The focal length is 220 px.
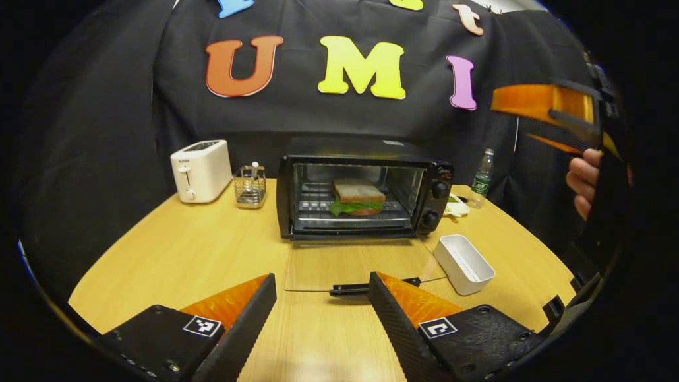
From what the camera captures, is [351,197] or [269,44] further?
[269,44]

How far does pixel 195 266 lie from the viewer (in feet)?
0.99

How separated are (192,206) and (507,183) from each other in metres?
1.47

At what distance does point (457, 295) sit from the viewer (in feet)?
0.96

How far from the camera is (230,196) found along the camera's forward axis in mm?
581

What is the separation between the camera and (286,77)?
0.65m

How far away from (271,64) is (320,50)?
19.3 cm

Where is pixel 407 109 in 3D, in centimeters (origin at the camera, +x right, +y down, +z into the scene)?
(27.6, -36.5, 74.8)

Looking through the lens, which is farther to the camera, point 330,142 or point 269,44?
point 269,44

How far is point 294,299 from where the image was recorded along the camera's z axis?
28.5 cm

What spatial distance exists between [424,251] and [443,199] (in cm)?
13.4

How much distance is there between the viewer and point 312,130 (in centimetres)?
73.9

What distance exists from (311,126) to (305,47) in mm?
367

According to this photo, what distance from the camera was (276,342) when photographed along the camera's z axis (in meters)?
0.20

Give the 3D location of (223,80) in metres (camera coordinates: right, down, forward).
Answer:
(-0.441, -0.486, 0.612)

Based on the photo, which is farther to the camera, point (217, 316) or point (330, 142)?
point (330, 142)

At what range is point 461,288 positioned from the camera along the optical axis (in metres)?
0.29

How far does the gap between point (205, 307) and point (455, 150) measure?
1.00 m

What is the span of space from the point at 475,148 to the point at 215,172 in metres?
1.08

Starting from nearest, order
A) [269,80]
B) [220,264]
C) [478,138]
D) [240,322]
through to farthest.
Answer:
[240,322] < [220,264] < [269,80] < [478,138]

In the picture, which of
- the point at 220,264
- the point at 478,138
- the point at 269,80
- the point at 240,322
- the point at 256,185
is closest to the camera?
the point at 240,322

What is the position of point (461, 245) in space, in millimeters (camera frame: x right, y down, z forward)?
(270, 135, 395)

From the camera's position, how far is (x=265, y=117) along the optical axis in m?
0.70
